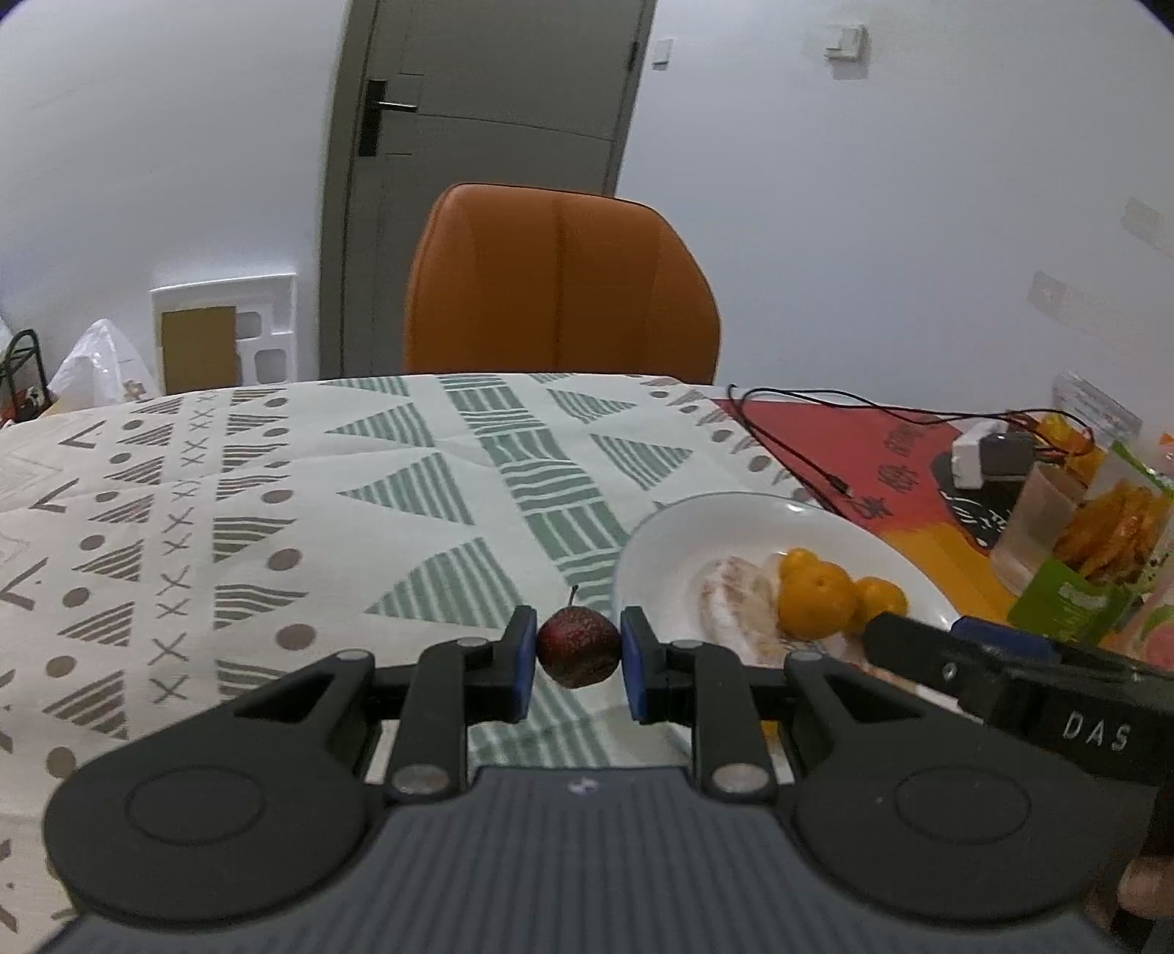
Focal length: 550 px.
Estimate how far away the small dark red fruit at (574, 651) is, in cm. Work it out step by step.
Actual size ~ 1.9 cm
Edge pixels: (551, 675), (607, 619)
Size in the image = sqrt((607 - 551)**2 + (675 - 619)**2) = 79 px
Distance = focal length * actual size / size in the image = 550 * 1.9 / 79 = 13.2 cm
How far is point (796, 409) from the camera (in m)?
0.550
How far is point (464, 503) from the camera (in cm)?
30.0
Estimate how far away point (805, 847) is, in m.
0.046
